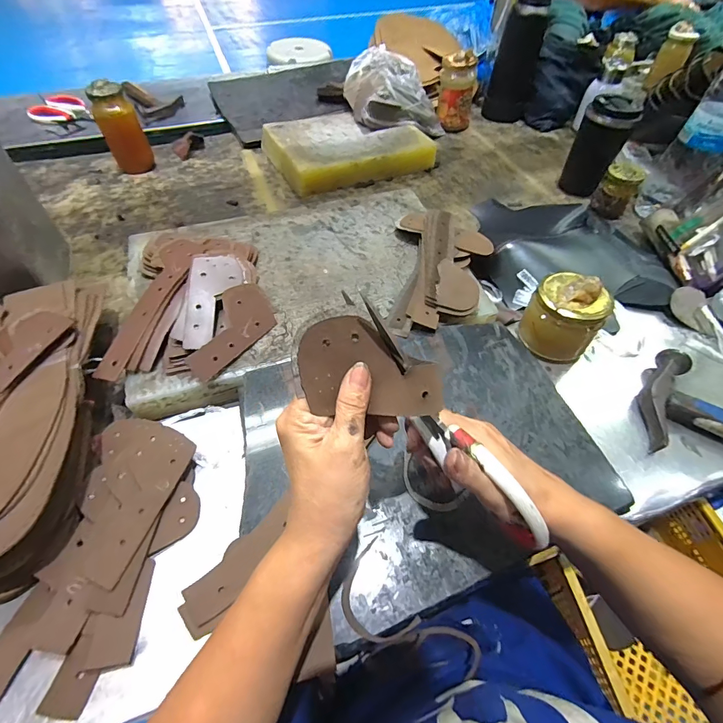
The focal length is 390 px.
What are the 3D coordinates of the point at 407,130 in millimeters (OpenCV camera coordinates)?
(95, -480, 801)

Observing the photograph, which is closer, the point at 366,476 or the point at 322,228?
the point at 366,476

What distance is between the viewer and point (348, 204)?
62.7 centimetres

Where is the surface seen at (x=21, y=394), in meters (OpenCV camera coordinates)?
(-0.325, 0.032, 0.368)

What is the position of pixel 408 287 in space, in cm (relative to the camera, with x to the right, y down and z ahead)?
(6.0, -9.5, 49.1)

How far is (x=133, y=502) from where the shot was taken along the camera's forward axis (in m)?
0.36

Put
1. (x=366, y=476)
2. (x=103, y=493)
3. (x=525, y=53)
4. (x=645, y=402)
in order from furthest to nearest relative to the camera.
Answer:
(x=525, y=53) → (x=645, y=402) → (x=103, y=493) → (x=366, y=476)

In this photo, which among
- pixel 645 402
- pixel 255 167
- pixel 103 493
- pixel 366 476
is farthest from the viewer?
pixel 255 167

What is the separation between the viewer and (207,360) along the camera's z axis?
42.0 centimetres

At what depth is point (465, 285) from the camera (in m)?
0.49

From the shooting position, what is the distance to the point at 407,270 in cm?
53.5

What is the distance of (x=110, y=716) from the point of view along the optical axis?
286 mm

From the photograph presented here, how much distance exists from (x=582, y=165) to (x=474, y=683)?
2.682ft

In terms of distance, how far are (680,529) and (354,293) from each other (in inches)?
36.98

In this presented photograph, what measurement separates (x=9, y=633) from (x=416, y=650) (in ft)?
1.10

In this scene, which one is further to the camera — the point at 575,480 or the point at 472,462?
the point at 575,480

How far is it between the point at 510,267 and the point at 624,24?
3.299 feet

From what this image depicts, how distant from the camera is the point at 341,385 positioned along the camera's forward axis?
0.24m

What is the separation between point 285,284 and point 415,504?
1.078 ft

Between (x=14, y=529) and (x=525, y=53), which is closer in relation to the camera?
(x=14, y=529)

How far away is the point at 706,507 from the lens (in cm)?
81.5

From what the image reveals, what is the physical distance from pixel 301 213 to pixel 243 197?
18.0 cm

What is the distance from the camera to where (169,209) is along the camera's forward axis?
69.5 cm
